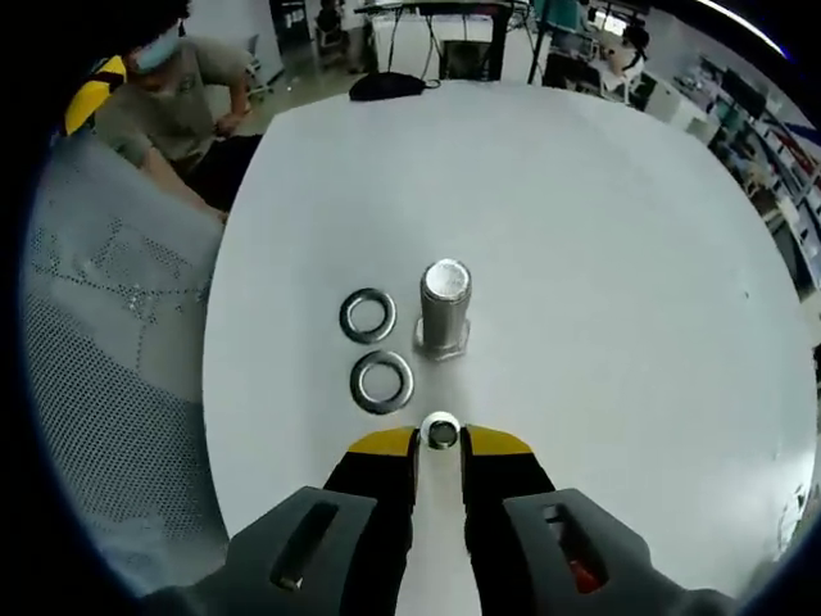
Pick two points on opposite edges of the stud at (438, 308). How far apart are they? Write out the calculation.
True size ≈ 1.7 cm
Edges: (421, 307), (466, 310)
Apparent size = √((466 − 421)² + (310 − 307)²) = 45 px
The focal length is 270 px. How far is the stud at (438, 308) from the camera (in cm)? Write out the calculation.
Depth = focal length × true size / apparent size = 270 × 1.7 / 45 = 10.2 cm
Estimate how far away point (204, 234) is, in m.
0.19
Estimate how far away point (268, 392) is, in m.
0.14
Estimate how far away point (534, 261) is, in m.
0.18
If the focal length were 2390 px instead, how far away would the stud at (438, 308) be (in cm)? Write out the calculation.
Depth = focal length × true size / apparent size = 2390 × 1.7 / 45 = 90.3 cm
